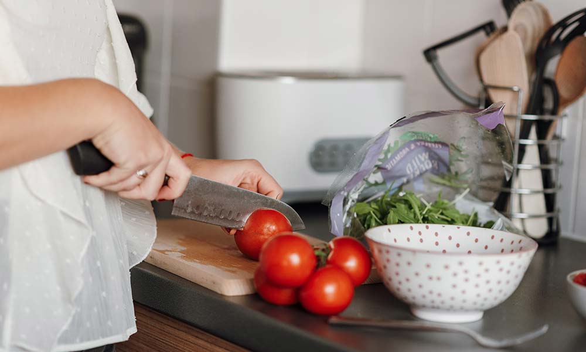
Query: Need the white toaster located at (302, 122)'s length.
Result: Tip to tip, the white toaster located at (302, 122) measures about 0.27 metres.
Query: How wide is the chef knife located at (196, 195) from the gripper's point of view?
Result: The width of the chef knife located at (196, 195) is 0.04 metres.
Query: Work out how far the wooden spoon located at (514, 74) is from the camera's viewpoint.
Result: The z-distance from the camera to the wooden spoon located at (514, 74) is 1.48 metres.
